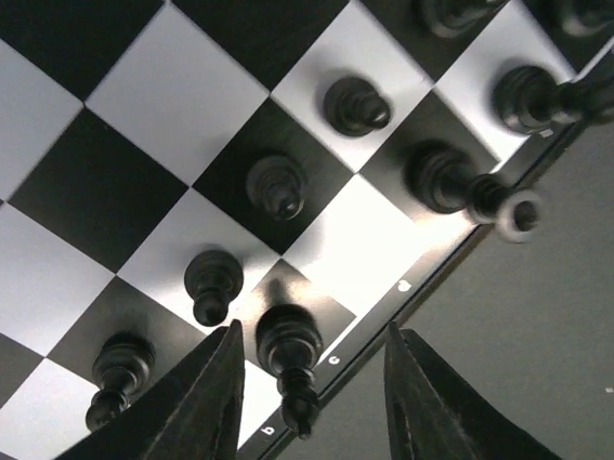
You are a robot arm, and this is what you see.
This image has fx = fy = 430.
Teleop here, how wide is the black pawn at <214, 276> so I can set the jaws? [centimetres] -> 1.5
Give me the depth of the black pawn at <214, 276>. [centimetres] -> 10.9
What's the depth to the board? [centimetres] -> 10.0
